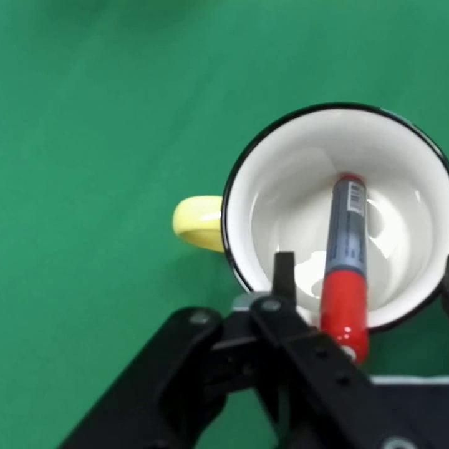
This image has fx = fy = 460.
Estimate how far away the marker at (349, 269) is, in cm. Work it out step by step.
True span ≈ 1.6 cm
Edge pixels: (325, 270), (366, 269)
Span in pixels = √((366 − 325)² + (270 − 269)²) = 41 px
Distance from the camera = focal length × true span ÷ span in pixels = 460 × 1.6 ÷ 41 = 18.0 cm
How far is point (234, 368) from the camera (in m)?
0.117
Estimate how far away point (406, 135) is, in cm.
18.5
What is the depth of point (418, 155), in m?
0.186
